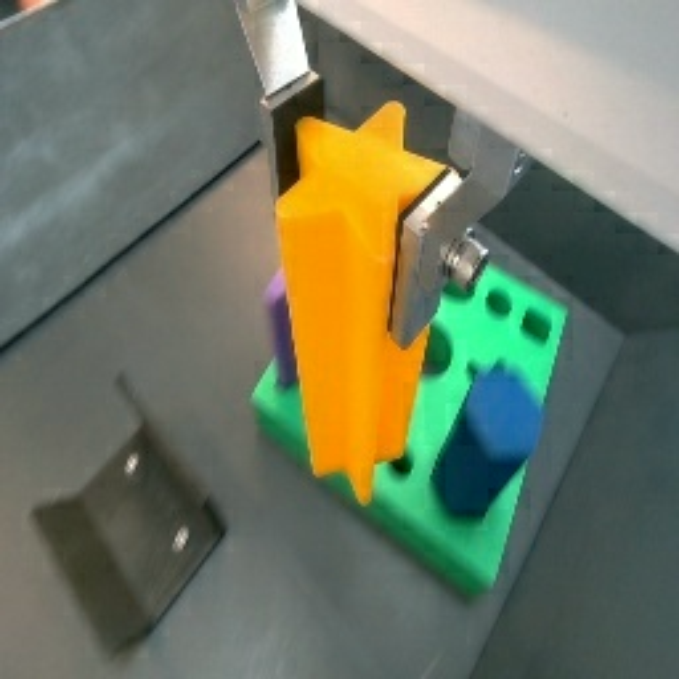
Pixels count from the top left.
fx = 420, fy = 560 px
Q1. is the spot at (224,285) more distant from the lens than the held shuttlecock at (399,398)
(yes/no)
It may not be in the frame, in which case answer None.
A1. None

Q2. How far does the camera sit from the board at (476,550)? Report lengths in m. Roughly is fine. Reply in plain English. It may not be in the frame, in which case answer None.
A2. It's roughly 0.32 meters from the lens.

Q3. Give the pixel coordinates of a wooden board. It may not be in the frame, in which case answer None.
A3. None

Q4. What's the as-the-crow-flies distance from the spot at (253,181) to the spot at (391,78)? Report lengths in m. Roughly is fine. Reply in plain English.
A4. Around 0.21 meters.

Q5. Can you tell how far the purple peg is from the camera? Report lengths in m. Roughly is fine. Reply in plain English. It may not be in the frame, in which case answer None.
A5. Close to 0.31 meters.

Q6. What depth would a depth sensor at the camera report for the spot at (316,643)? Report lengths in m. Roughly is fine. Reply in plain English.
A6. Looks like 0.34 meters.

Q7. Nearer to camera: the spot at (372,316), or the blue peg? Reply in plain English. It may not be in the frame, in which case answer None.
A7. The spot at (372,316) is closer.

